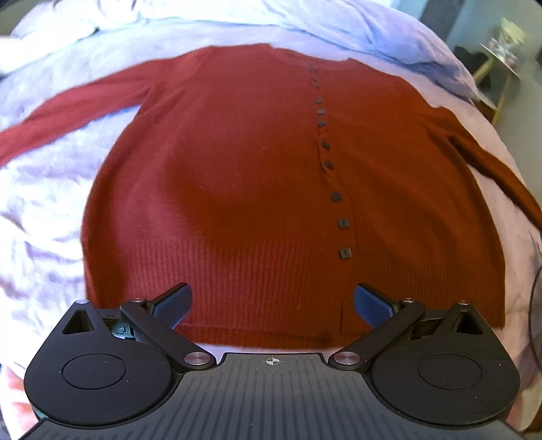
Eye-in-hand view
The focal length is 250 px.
Estimate the camera's range to the point at <185, 254>.
Answer:
183 millimetres
Range to the point at <299, 124>?
Answer:
287 millimetres
How far is the point at <424, 100> from where the picture was taken?
Answer:
404 millimetres
